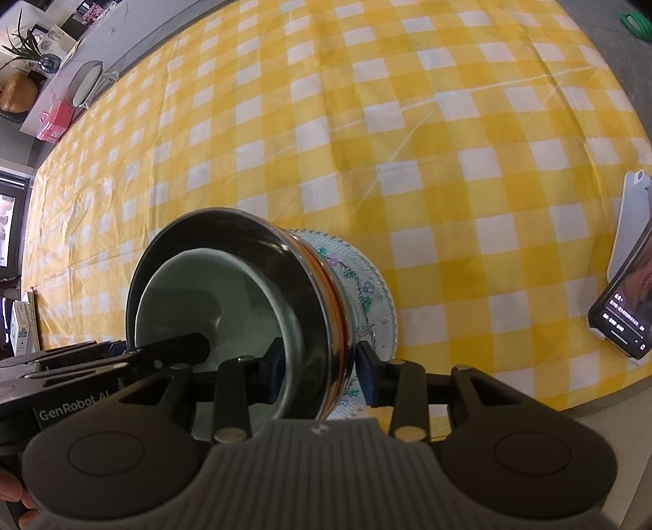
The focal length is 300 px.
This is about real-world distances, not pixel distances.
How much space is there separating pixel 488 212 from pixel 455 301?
7.1cm

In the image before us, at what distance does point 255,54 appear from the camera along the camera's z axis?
0.284 metres

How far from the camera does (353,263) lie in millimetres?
215

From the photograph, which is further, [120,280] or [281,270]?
[120,280]

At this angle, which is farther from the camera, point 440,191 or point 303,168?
point 303,168

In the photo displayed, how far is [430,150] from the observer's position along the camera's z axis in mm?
214

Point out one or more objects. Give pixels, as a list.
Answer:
- phone [623,301]

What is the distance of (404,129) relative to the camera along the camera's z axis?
22.2cm

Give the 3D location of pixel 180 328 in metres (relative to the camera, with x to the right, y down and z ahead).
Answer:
(-0.074, 0.028, 0.148)

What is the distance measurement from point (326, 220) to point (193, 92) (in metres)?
0.261

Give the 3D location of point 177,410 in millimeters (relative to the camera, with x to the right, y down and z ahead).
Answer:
(-36, 34, 66)

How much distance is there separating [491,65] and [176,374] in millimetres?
319

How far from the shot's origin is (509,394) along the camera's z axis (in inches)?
2.66

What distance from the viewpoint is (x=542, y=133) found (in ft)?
0.596

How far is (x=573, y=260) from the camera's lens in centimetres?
17.0

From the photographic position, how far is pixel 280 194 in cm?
25.4

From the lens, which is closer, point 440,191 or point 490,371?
point 490,371

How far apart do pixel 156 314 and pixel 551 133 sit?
0.310m
